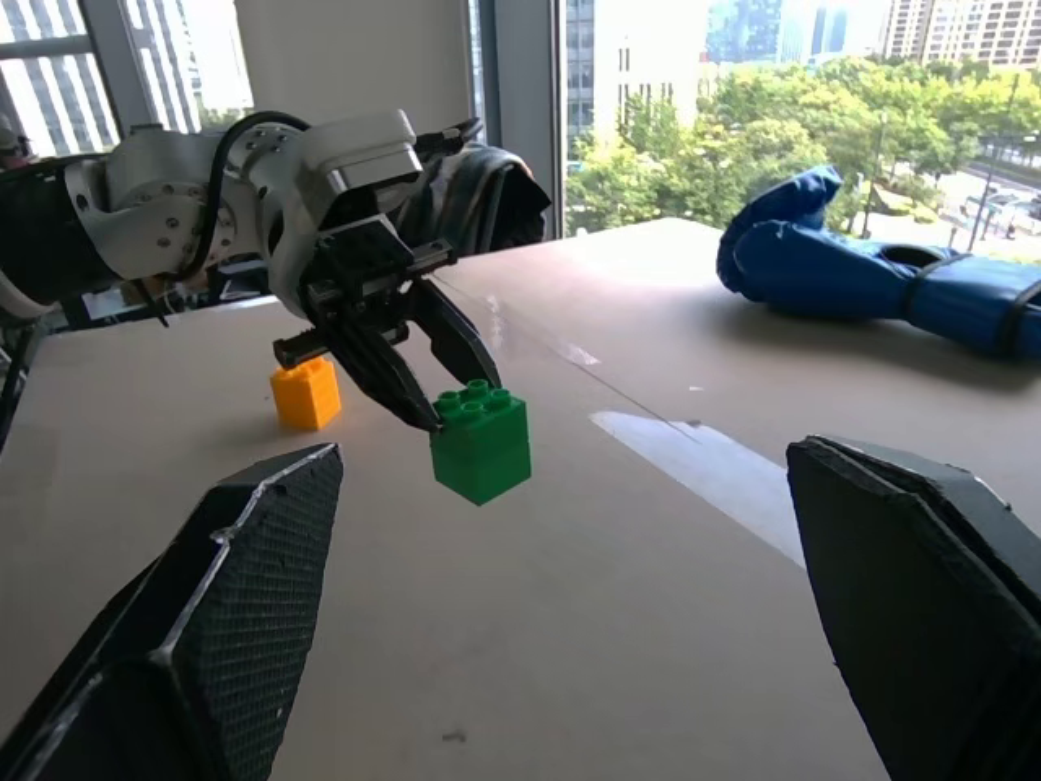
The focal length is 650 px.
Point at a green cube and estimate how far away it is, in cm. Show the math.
Location: (482, 451)
Endpoints: (474, 381), (485, 501)
Span in pixels = √((485 − 474)² + (501 − 381)²) = 121 px
Real span ≈ 5.0 cm
Distance = focal length × real span / span in pixels = 650 × 5.0 / 121 = 26.9 cm
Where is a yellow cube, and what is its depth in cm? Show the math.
Location: (304, 391)
Endpoints: (275, 404), (337, 388)
Span in pixels = √((337 − 275)² + (404 − 388)²) = 64 px
Real span ≈ 4.1 cm
Distance = focal length × real span / span in pixels = 650 × 4.1 / 64 = 41.6 cm
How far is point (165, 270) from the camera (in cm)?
32.7
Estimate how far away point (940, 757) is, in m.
0.066
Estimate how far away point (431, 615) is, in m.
0.281
